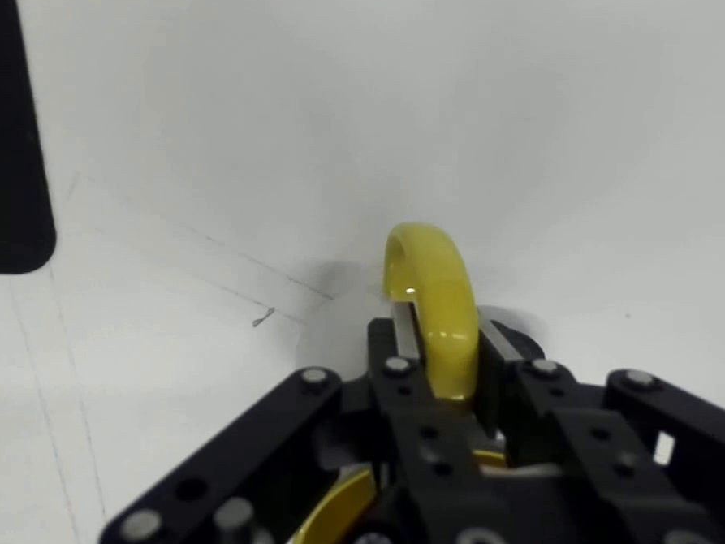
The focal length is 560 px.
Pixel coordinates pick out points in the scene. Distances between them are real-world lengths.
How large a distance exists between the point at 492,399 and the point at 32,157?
0.606 ft

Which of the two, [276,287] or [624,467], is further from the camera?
[276,287]

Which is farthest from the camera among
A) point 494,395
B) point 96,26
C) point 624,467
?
point 96,26

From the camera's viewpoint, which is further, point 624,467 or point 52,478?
point 52,478

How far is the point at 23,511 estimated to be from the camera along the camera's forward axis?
27.3 cm

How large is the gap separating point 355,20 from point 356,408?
0.477ft

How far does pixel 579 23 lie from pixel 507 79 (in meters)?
0.032

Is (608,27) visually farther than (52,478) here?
No

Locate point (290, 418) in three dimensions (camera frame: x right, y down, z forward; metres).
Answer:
(-0.014, 0.028, 0.107)

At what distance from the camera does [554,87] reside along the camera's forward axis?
8.78 inches

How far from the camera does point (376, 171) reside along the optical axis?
0.227 meters

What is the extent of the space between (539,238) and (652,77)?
0.075 meters

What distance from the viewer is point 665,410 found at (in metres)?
0.115

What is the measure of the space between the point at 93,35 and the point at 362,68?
0.097 meters

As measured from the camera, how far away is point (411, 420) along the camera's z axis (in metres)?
0.099

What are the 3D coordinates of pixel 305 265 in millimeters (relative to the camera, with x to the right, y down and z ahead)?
(-25, -3, 239)

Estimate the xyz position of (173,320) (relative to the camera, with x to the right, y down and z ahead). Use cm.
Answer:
(-8.4, 2.1, 24.1)

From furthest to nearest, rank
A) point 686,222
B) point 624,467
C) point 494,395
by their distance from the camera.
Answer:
point 686,222 > point 494,395 > point 624,467

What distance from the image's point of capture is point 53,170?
8.15 inches

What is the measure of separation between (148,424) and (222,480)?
0.194m

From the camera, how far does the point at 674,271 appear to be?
26.8 centimetres

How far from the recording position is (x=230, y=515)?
0.277 feet

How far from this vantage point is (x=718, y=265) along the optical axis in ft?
0.885
